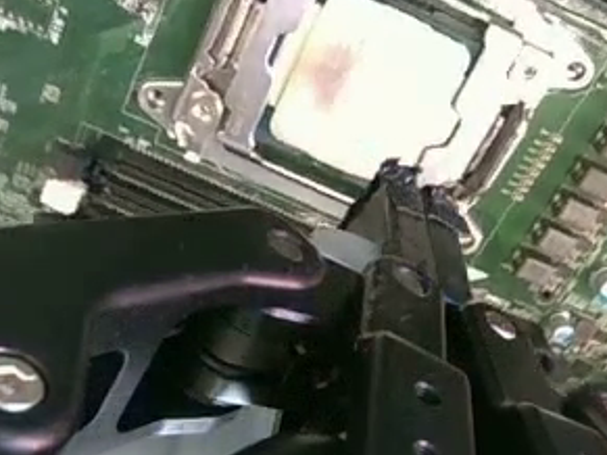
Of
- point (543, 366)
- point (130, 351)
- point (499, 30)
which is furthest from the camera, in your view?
point (499, 30)

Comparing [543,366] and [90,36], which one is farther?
[90,36]

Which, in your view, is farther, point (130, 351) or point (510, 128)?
point (510, 128)

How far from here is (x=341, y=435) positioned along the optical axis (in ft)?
0.293

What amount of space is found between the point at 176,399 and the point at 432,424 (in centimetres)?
3.5

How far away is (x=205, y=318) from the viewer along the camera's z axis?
10.4cm

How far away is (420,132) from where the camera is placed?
0.214m

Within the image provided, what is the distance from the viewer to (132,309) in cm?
8.9

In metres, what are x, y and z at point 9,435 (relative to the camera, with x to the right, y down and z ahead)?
(-0.023, 0.016, 0.066)

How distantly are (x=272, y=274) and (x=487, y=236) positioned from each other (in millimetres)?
143

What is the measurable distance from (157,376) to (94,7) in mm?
132

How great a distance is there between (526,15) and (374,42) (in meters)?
0.039

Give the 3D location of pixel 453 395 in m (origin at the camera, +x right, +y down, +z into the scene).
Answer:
(0.017, 0.019, 0.093)

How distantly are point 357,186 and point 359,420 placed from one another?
0.479 feet

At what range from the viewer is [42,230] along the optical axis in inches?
3.58

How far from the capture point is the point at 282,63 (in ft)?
0.684

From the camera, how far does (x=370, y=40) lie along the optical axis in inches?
7.98

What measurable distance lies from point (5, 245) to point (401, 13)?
136 mm

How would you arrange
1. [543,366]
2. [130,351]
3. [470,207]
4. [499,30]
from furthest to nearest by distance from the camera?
[470,207], [499,30], [543,366], [130,351]

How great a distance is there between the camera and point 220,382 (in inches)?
4.18

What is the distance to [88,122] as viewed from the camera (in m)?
0.225

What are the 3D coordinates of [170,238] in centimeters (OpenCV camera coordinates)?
(-1.6, 0.1, 10.0)

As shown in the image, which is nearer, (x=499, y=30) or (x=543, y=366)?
(x=543, y=366)
